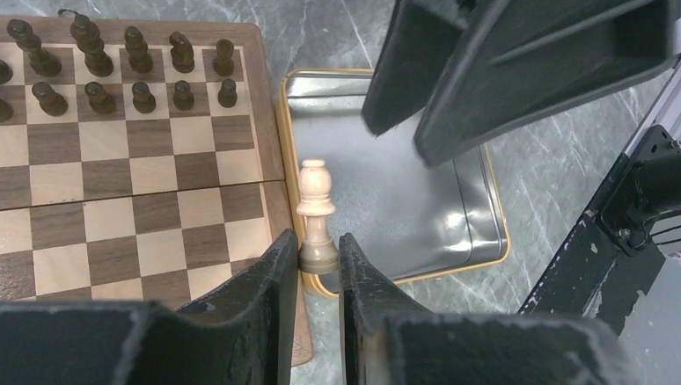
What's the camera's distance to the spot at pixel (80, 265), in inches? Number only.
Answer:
9.8
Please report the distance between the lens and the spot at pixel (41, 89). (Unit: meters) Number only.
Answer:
0.241
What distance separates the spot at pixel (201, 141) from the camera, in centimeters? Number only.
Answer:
29.5
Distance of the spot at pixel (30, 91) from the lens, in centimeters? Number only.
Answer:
26.2
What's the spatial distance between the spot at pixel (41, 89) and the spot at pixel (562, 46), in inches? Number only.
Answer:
11.4
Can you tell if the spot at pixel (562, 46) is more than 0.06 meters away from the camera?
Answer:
yes
